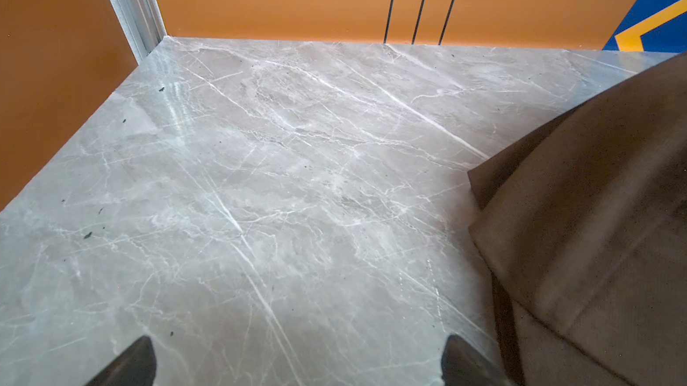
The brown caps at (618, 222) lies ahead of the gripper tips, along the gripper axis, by 0.04m.
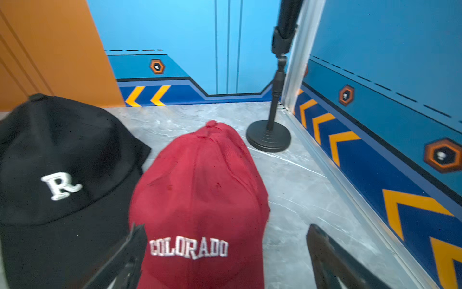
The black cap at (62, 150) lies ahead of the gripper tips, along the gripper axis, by 0.11m.
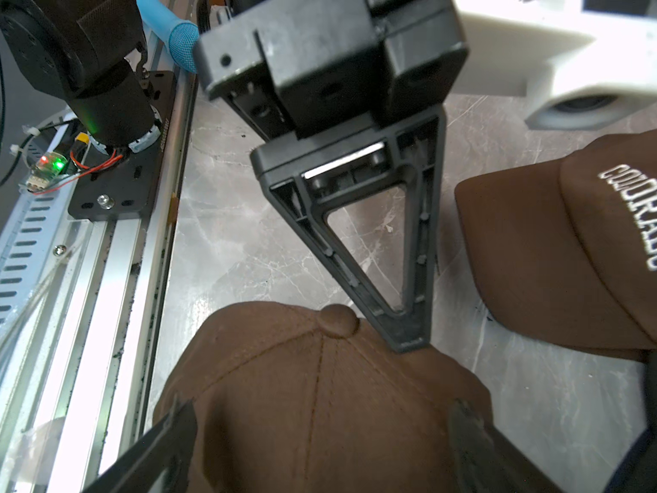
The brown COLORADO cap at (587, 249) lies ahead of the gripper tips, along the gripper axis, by 0.13m.
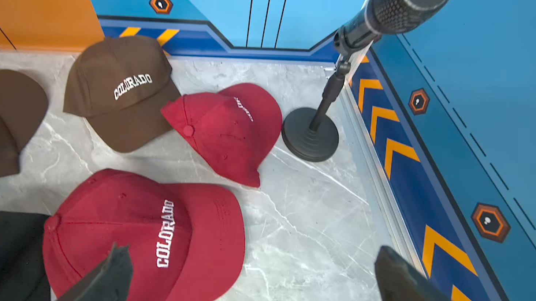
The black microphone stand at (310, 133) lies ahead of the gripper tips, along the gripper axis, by 0.36m.
